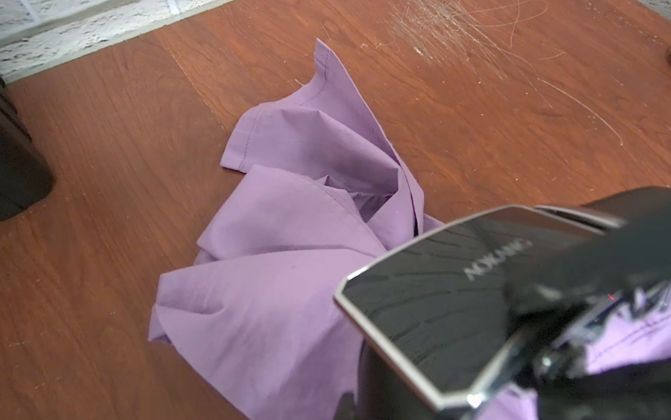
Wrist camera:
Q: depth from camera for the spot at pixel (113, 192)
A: Roughly 33.8 centimetres
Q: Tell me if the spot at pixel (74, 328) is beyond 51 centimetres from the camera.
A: Nope
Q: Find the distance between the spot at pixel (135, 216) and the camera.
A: Roughly 32.6 centimetres
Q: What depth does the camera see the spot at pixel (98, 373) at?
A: Roughly 27.0 centimetres
